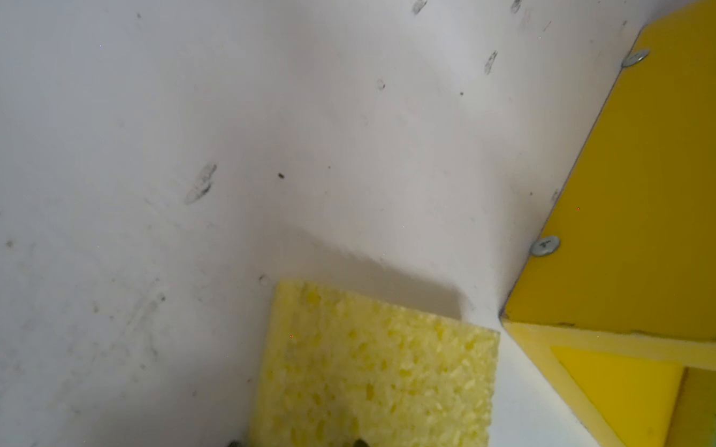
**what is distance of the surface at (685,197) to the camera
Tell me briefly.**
The range from the camera to the surface at (685,197) is 14.0 cm.

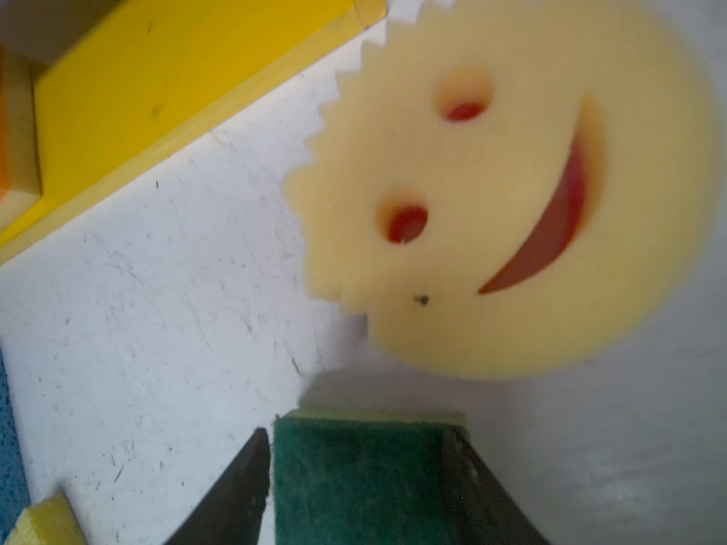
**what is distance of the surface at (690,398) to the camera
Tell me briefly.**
The range from the camera to the surface at (690,398) is 8.8 cm.

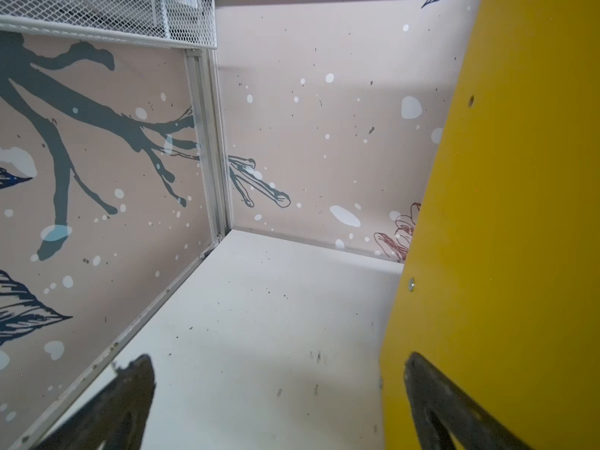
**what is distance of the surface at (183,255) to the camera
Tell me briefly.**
The range from the camera to the surface at (183,255) is 48.8 cm.

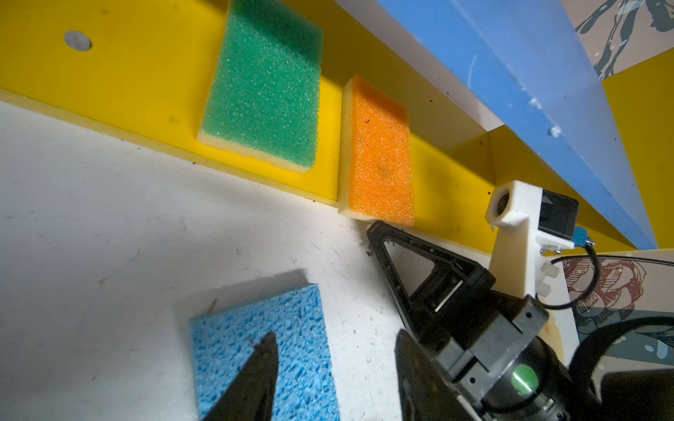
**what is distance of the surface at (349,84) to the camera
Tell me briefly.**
The range from the camera to the surface at (349,84) is 20.9 cm.

